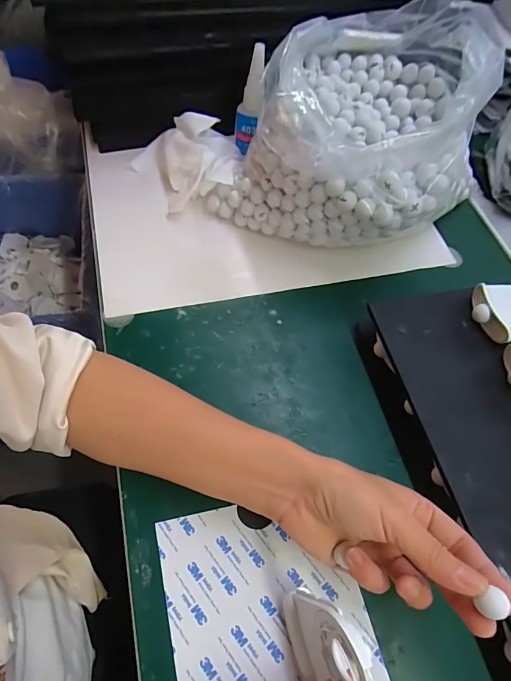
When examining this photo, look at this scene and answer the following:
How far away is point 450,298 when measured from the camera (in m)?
0.37

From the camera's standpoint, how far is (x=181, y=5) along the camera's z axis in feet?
1.44

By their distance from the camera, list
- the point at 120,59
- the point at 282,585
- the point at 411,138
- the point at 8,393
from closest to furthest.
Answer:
the point at 8,393 < the point at 282,585 < the point at 411,138 < the point at 120,59

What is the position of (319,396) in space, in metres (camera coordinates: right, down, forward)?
(0.057, 0.055, 0.340)

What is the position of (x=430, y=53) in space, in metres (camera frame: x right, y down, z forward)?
(0.179, -0.290, 0.460)

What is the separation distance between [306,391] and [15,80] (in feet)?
3.97

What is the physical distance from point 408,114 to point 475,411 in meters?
0.32

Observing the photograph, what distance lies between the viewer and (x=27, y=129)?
2.914 feet

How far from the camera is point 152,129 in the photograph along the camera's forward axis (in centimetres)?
49.0

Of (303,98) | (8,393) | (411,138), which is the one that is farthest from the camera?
(303,98)

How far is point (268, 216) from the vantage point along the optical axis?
42.4 cm

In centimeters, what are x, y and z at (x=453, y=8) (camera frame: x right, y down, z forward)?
(18.2, -30.2, 42.1)

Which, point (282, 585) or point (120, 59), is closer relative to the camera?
point (282, 585)

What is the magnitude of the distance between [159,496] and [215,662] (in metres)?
0.12

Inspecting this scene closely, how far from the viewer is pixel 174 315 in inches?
14.69

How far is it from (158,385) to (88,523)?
0.37 meters

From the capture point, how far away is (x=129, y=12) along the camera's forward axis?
0.42m

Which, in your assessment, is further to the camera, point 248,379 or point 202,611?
point 248,379

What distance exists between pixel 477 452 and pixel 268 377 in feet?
0.58

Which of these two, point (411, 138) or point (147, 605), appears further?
point (411, 138)

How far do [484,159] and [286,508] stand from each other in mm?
529

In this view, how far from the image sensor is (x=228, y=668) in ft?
0.71

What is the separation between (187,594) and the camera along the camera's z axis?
0.24 m
